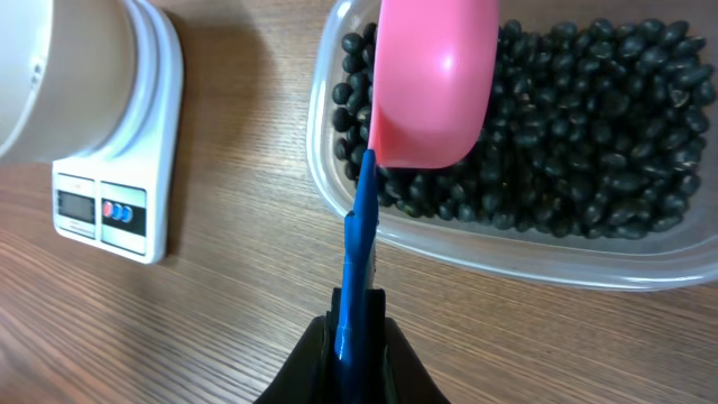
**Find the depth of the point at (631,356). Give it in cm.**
about 16.5 centimeters

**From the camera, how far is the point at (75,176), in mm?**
about 331 millimeters

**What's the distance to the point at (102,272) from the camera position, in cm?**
about 34.5 centimeters

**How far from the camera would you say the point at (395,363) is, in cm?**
about 6.8 centimeters

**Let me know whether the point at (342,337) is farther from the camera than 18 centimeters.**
no

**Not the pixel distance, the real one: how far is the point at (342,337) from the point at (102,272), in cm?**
about 36.2 centimeters

